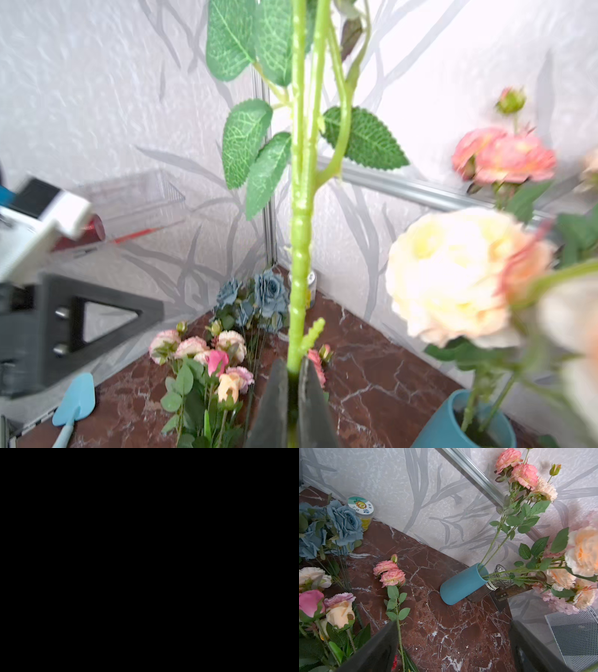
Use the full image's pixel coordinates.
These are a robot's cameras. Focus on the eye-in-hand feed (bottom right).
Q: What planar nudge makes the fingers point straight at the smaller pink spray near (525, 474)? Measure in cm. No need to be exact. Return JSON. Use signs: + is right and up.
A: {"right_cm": 19, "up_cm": 10}
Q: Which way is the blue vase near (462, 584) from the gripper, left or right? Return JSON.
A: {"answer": "right"}
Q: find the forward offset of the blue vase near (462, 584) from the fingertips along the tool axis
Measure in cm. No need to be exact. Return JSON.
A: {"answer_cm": 33}
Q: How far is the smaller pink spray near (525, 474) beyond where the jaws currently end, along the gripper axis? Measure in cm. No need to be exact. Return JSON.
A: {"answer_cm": 34}
